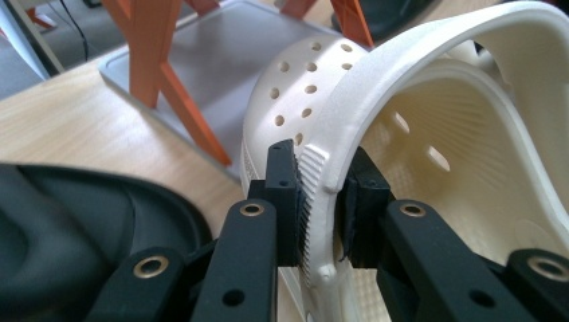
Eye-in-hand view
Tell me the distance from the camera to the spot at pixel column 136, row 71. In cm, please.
It's roughly 24.4 centimetres from the lens.
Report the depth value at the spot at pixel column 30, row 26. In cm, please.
Its depth is about 119.3 centimetres.
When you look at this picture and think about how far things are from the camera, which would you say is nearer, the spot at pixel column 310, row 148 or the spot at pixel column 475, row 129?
The spot at pixel column 310, row 148, it seems.
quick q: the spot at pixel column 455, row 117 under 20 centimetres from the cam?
yes
